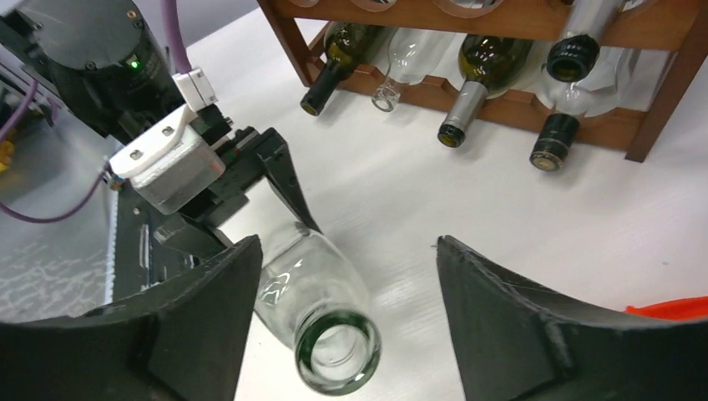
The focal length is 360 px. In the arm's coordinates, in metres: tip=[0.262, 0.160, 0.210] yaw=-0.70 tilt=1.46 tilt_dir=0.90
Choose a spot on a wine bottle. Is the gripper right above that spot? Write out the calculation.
Wine bottle: pixel (573, 53)
Spot straight below the gripper: (413, 341)
Error right in the picture ~ 0.137 m
Error up in the picture ~ 0.139 m
Picture right, in the arm's axes = (cos(yaw), sin(yaw)) = (cos(-0.70), sin(-0.70)) = (0.765, -0.644)
Picture up, in the arm's axes = (-sin(yaw), cos(yaw)) = (0.644, 0.765)
Move = error right * picture right + error up * picture up = 0.137 * (0.765, -0.644) + 0.139 * (0.644, 0.765) = (0.194, 0.018) m
New position = tip + move = (0.262, 0.160) + (0.194, 0.018) = (0.456, 0.178) m
Length of the move = sqrt(0.194**2 + 0.018**2) = 0.195 m
Lined up (within 0.02 m)? 0.195 >= 0.02, so no
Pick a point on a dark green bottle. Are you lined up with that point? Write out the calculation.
Dark green bottle: pixel (355, 41)
Spot straight below the gripper: (413, 341)
Error right in the picture ~ -0.037 m
Error up in the picture ~ 0.367 m
Picture right, in the arm's axes = (cos(yaw), sin(yaw)) = (cos(-0.70), sin(-0.70)) = (0.765, -0.644)
Picture up, in the arm's axes = (-sin(yaw), cos(yaw)) = (0.644, 0.765)
Move = error right * picture right + error up * picture up = -0.037 * (0.765, -0.644) + 0.367 * (0.644, 0.765) = (0.208, 0.305) m
New position = tip + move = (0.262, 0.160) + (0.208, 0.305) = (0.470, 0.465) m
Length of the move = sqrt(0.208**2 + 0.305**2) = 0.369 m
Lined up (within 0.02 m)? 0.369 >= 0.02, so no
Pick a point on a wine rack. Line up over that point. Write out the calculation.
Wine rack: pixel (665, 24)
Spot straight below the gripper: (413, 341)
Error right in the picture ~ 0.201 m
Error up in the picture ~ 0.162 m
Picture right, in the arm's axes = (cos(yaw), sin(yaw)) = (cos(-0.70), sin(-0.70)) = (0.765, -0.644)
Picture up, in the arm's axes = (-sin(yaw), cos(yaw)) = (0.644, 0.765)
Move = error right * picture right + error up * picture up = 0.201 * (0.765, -0.644) + 0.162 * (0.644, 0.765) = (0.258, -0.006) m
New position = tip + move = (0.262, 0.160) + (0.258, -0.006) = (0.520, 0.154) m
Length of the move = sqrt(0.258**2 + (-0.006)**2) = 0.258 m
Lined up before moving (within 0.02 m)? 0.258 >= 0.02, so no
